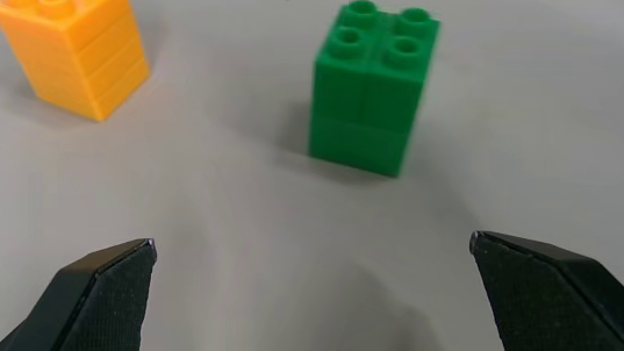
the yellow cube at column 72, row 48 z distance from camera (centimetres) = 15.1
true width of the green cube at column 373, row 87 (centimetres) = 3.2
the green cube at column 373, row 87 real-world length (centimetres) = 4.9
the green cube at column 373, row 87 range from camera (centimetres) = 13.2
